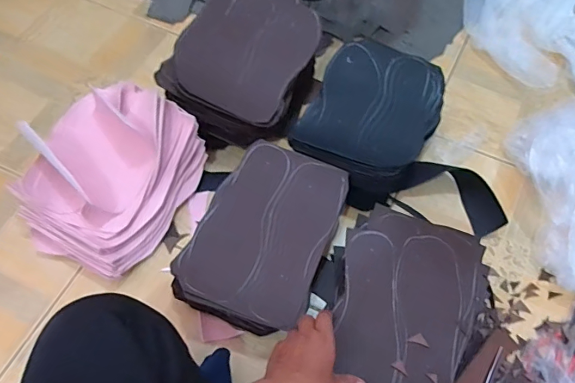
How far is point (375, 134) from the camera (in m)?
0.708
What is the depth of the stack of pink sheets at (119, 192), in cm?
67.3
